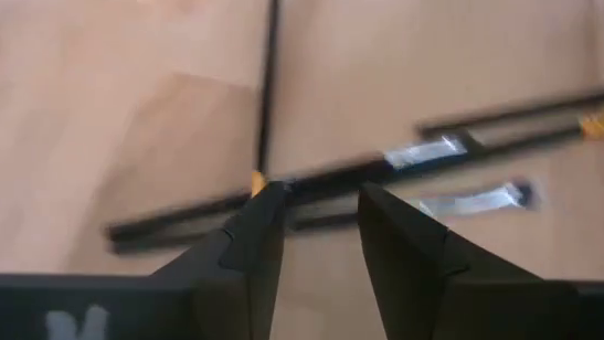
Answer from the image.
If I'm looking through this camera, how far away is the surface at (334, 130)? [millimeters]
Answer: 144 millimeters
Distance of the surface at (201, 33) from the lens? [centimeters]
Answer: 16.4 centimeters
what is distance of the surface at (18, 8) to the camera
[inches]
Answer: 6.8 inches
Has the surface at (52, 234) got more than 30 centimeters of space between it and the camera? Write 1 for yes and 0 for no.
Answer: 0
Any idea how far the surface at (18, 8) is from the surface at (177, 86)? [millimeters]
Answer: 100 millimeters
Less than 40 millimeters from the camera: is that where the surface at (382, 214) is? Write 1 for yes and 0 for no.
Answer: 0
